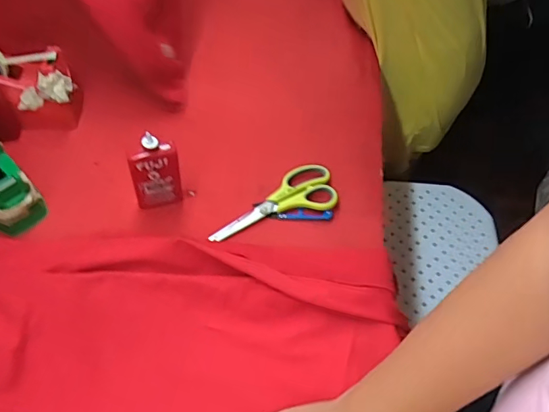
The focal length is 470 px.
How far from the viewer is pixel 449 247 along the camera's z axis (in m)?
0.852

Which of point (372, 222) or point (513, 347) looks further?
point (372, 222)

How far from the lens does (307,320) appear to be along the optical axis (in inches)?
19.72

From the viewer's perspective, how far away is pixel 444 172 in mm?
1930

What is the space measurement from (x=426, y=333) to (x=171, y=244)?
0.899 feet

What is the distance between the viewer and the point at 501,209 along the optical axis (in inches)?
62.29

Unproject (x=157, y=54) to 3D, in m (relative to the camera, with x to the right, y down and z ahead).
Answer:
(-0.164, -0.213, 0.665)

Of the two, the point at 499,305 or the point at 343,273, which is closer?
the point at 499,305

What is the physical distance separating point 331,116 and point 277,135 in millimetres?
100

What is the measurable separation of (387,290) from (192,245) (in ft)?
0.770

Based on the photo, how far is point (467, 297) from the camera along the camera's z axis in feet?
1.226

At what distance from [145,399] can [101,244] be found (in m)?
0.169

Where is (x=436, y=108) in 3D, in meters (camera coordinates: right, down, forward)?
(0.309, -0.186, 0.901)

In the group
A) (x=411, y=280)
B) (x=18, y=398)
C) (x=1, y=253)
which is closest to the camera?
(x=18, y=398)

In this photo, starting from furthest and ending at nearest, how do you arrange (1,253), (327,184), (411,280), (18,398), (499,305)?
(411,280) → (327,184) → (1,253) → (18,398) → (499,305)

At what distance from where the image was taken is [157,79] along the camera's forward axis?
679 mm

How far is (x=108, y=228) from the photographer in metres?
0.586

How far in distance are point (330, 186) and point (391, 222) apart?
286mm

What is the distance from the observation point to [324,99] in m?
0.721

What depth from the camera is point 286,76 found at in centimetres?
70.8

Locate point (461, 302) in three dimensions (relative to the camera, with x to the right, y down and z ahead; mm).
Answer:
(149, 77, 377)

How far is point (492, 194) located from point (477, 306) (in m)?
1.778
